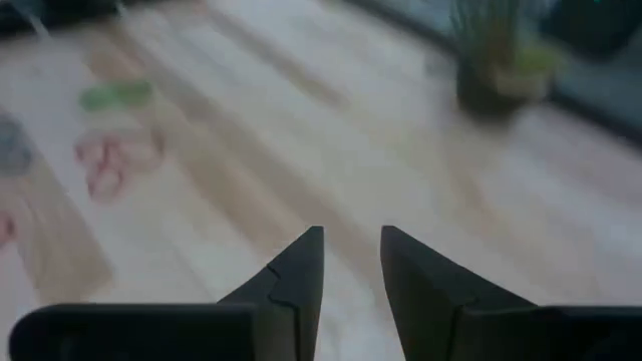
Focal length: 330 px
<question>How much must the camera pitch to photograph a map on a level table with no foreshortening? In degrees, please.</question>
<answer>roughly 38°</answer>
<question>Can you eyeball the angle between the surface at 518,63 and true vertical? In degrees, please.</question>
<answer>roughly 26°</answer>
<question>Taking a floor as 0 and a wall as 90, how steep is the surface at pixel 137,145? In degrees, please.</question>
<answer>roughly 0°</answer>
